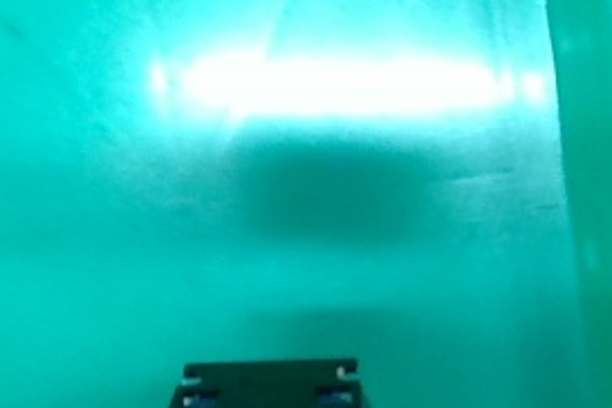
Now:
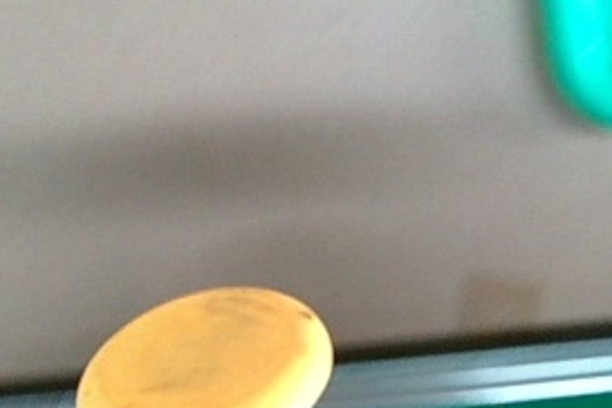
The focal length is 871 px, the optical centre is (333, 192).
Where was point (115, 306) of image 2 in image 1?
out of view
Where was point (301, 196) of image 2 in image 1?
out of view
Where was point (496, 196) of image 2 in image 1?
out of view
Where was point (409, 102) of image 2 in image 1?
out of view
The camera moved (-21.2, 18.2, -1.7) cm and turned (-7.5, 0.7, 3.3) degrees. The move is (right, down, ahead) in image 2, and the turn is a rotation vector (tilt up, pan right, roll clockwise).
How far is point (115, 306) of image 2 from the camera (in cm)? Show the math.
In image 1: out of view, so can't triangulate
Estimated depth ~ 30.8 cm
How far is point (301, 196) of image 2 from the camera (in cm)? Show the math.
In image 1: out of view, so can't triangulate
Estimated depth ~ 30.0 cm
